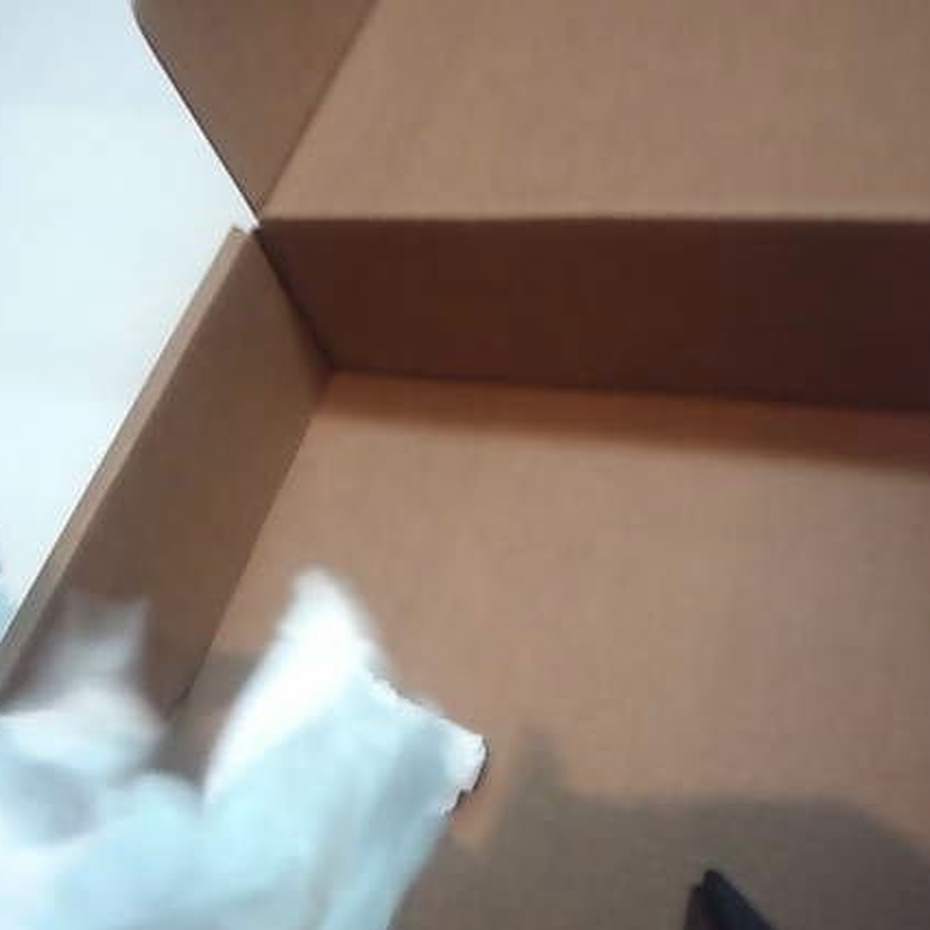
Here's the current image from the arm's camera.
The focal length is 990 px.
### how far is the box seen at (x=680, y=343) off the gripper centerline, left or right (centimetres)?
Probably 6.2 cm to the right.

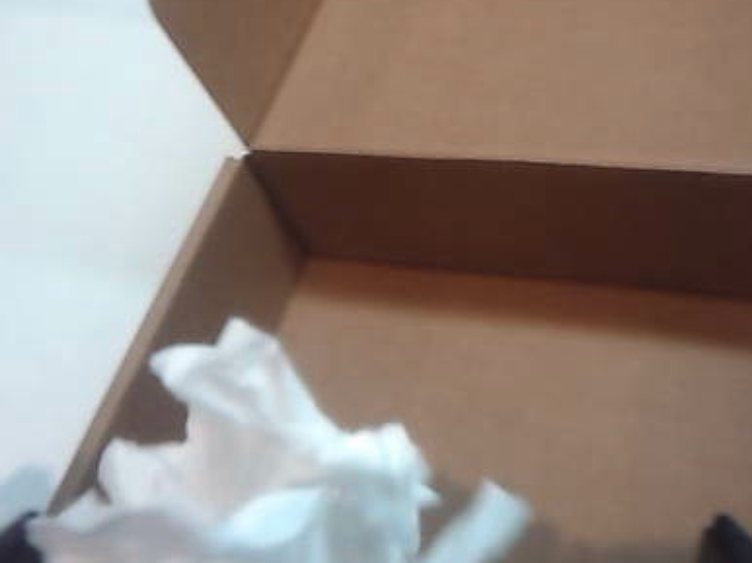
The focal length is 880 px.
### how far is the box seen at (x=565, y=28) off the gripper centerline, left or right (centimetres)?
Probably 3.8 cm to the right.

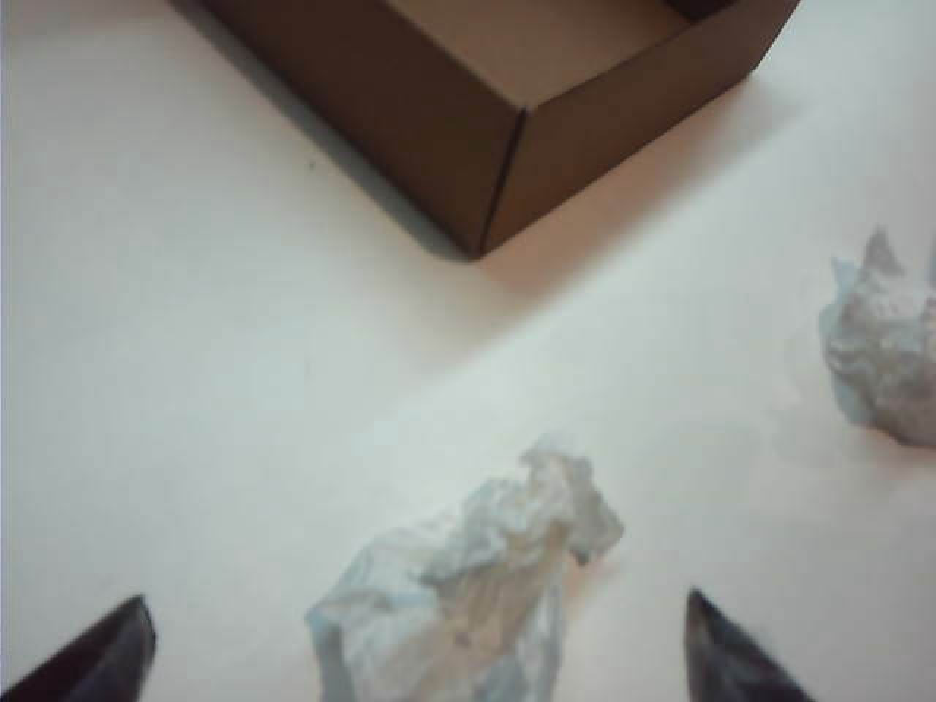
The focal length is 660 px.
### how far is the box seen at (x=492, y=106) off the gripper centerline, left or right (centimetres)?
Probably 1.1 cm to the right.

